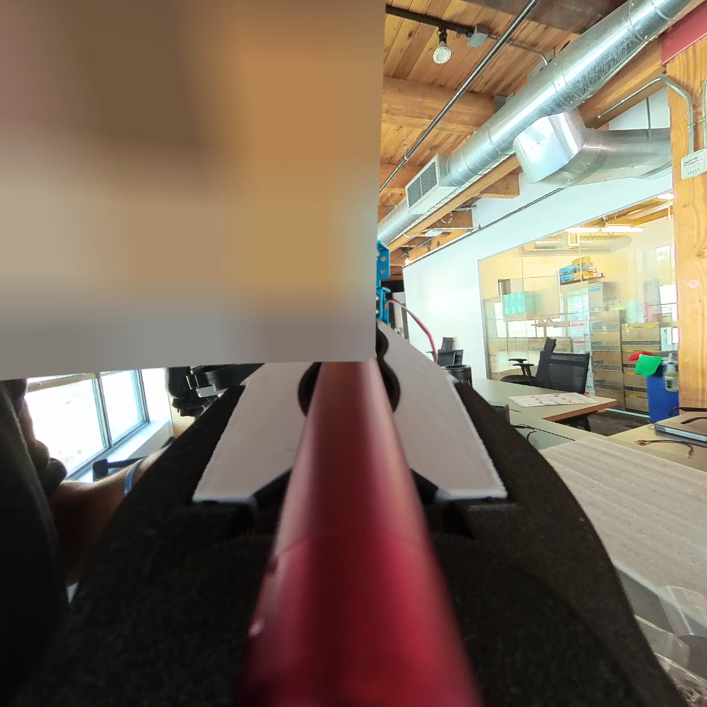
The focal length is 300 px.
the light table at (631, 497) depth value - 16 inches
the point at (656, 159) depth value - 103 inches
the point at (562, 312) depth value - 166 inches
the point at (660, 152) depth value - 101 inches
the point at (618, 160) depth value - 96 inches
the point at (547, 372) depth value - 99 inches
